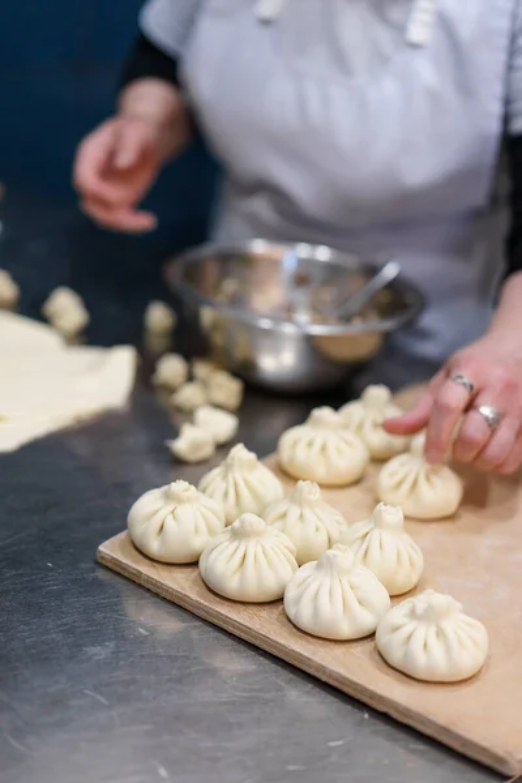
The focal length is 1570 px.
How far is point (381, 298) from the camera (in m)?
1.608
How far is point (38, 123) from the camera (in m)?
2.232
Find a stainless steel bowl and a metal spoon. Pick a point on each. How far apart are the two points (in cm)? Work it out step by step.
Stainless steel bowl: pixel (286, 311), depth ≈ 160.9 cm
Metal spoon: pixel (367, 291), depth ≈ 160.5 cm
Offset across the image ≈ 8.5 cm
Depth offset = 160.9 - 160.5 = 0.4 cm
Total distance = sqrt(offset across the image^2 + depth offset^2) = sqrt(8.5^2 + 0.4^2) = 8.5 cm
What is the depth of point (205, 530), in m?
1.267
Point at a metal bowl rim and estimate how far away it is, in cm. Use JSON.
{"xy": [282, 324], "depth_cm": 147.3}
